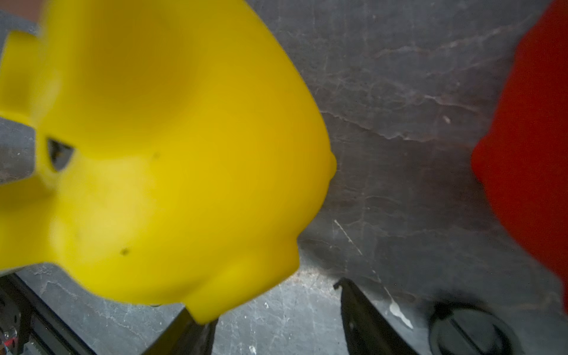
Pixel (x=365, y=335) from pixel (x=488, y=323), distance? Give it in mm. Just the number. 77
Would you say pixel (x=339, y=33) lies more than 300 mm from where the camera is? No
Based on this photo, what's the distance between pixel (x=471, y=91) and pixel (x=339, y=33)? Give it in mm. Just the number. 73
From the camera's point of view, which is nearer: pixel (x=365, y=335) or pixel (x=333, y=92)? pixel (x=365, y=335)
At what distance from the camera does pixel (x=471, y=91) appear? Give it in mm. Just the number. 97
